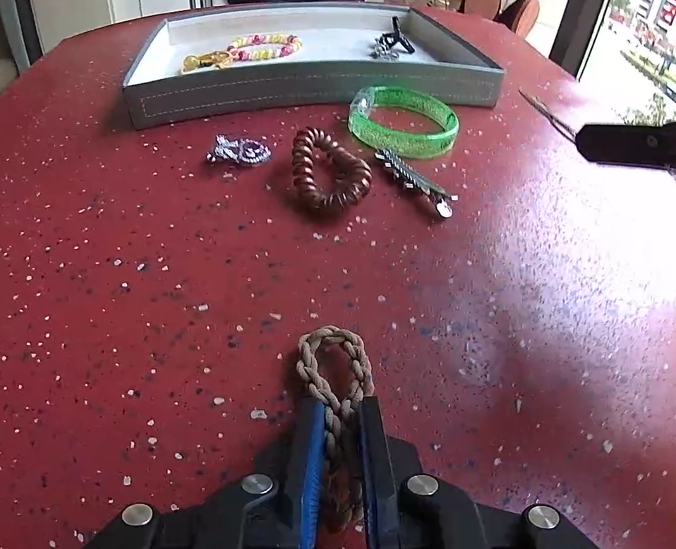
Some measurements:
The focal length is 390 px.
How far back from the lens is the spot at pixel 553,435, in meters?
0.092 m
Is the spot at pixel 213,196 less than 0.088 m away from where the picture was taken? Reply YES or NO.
NO
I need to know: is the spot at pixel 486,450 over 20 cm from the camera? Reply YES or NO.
NO
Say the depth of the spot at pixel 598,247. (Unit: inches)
5.6 in
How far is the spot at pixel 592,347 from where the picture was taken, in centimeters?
11.1 cm
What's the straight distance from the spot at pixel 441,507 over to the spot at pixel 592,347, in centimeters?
8.4 cm
